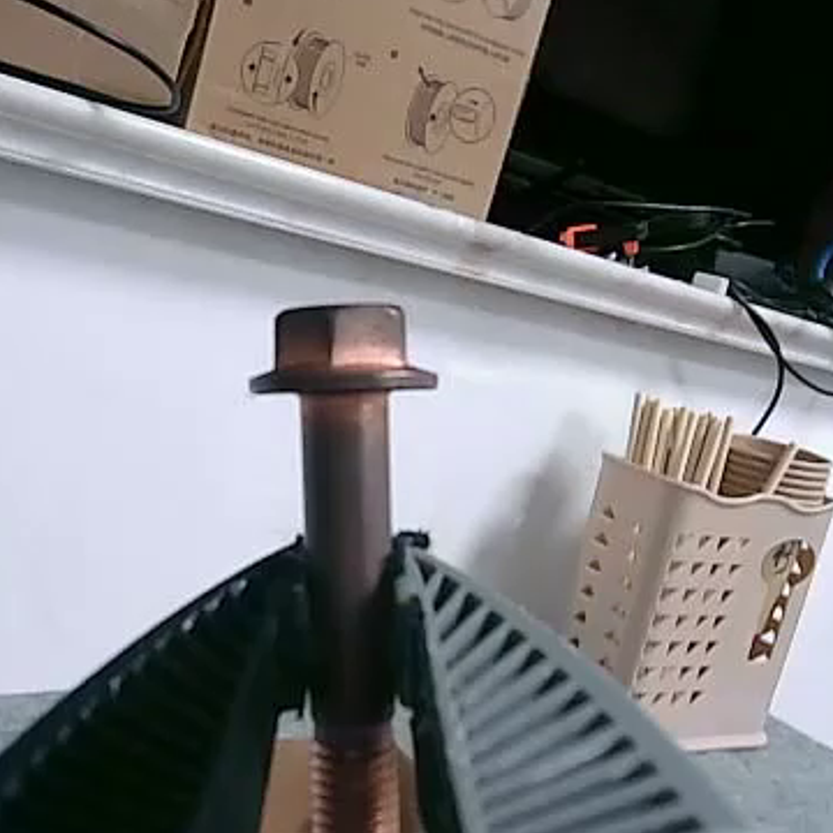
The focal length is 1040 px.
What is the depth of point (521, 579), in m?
0.714
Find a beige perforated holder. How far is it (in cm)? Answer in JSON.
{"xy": [693, 579], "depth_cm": 60.7}
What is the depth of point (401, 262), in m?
0.590
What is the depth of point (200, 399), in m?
0.537
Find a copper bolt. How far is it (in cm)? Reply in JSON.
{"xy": [338, 355], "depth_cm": 11.2}
